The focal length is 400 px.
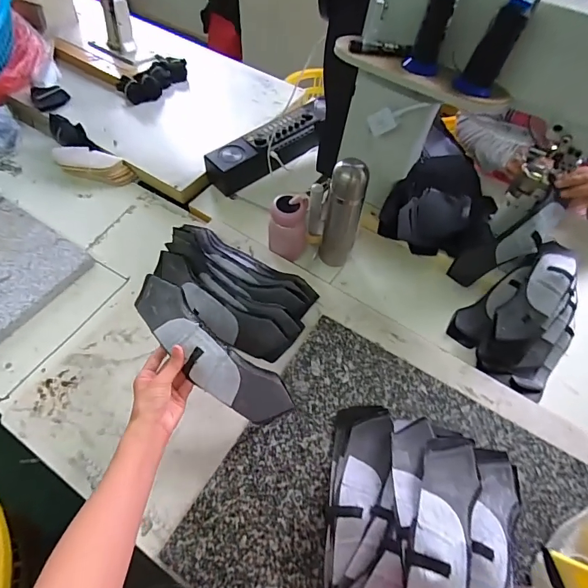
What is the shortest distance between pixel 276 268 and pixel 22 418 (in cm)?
50.4

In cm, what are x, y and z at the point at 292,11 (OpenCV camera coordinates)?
(-0.6, -125.8, 176.4)

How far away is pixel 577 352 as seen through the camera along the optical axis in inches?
33.30

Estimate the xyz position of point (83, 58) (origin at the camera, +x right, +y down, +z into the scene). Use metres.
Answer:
(-0.642, -0.718, 1.209)

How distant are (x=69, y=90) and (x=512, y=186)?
119.7 cm

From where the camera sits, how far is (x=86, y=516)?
40.4 centimetres

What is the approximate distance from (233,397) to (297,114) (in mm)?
746

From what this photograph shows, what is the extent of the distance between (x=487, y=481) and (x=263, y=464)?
0.332 metres

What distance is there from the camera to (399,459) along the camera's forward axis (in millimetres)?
550

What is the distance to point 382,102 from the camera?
2.460ft

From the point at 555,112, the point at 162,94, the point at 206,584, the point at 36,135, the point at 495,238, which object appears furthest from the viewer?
the point at 162,94

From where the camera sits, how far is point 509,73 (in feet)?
2.367

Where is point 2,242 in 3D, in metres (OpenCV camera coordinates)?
(-0.619, -0.109, 0.842)

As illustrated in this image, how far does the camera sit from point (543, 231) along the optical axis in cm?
76.7

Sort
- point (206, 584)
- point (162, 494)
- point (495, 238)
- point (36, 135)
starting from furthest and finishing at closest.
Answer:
point (36, 135)
point (495, 238)
point (162, 494)
point (206, 584)

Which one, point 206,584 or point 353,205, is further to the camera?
point 353,205

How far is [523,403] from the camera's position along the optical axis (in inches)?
26.86

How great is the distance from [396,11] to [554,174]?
1.370 feet

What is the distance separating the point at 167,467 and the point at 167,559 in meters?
0.123

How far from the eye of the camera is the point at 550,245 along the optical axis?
0.823 metres

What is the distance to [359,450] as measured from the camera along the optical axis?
59.0cm

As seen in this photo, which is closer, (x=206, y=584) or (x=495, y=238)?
(x=206, y=584)

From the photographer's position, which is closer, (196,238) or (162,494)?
(162,494)
